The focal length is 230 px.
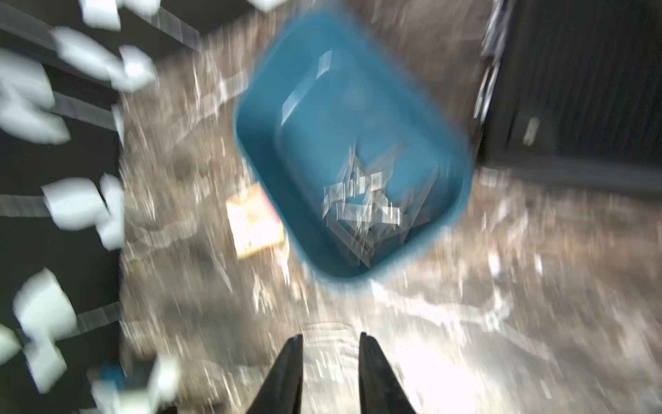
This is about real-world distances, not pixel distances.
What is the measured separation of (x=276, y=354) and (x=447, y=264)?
0.253 meters

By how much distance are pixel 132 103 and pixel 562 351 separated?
78.9 centimetres

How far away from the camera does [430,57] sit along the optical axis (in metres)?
0.235

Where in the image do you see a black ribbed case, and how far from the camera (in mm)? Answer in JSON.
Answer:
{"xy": [573, 90], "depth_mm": 140}

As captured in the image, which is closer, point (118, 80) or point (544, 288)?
point (544, 288)

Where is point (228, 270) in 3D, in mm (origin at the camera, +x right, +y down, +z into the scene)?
(-159, 86, 371)

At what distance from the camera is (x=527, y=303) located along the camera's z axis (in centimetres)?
19.7

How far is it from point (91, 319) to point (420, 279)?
71.4 cm

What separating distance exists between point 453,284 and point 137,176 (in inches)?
24.51

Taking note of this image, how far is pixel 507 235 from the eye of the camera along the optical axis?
204 mm

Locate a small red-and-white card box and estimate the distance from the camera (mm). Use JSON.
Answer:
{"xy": [254, 222], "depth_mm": 320}

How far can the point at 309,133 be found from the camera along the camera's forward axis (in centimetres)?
29.6

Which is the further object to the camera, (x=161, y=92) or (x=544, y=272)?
(x=161, y=92)

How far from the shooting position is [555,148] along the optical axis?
0.466 ft

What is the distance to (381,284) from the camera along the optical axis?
25.5 centimetres

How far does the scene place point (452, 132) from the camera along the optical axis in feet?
0.545

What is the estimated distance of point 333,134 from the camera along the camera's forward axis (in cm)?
28.1

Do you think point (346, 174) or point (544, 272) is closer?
point (544, 272)

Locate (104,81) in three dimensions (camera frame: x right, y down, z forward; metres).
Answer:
(-0.529, -0.291, 0.549)
